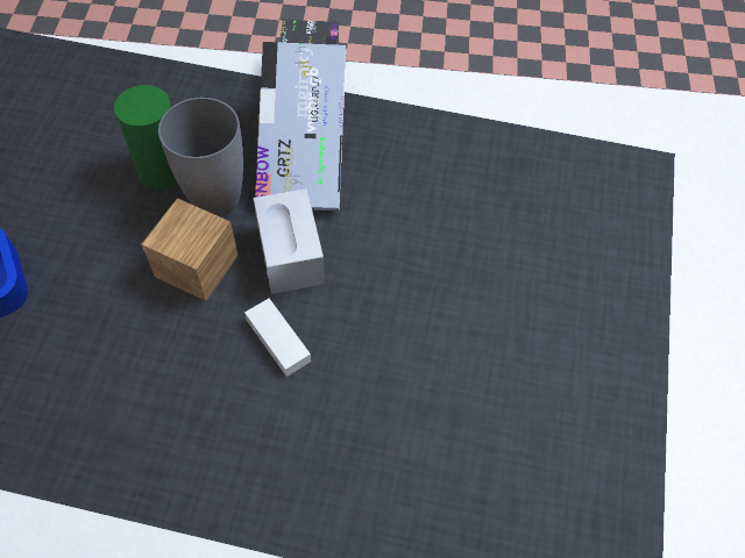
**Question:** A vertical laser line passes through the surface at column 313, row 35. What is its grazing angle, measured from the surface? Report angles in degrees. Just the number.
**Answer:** 90

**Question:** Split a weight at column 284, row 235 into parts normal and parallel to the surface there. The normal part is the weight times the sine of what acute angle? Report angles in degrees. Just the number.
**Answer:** 90

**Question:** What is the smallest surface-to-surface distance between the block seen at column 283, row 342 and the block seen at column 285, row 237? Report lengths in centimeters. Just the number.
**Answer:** 1.1

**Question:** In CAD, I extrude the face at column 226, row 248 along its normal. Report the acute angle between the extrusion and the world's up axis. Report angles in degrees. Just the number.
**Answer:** 90

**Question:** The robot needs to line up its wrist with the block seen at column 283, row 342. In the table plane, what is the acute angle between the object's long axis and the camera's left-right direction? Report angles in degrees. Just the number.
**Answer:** 54

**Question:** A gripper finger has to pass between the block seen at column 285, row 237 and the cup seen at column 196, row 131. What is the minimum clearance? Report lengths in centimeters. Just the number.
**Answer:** 1.9

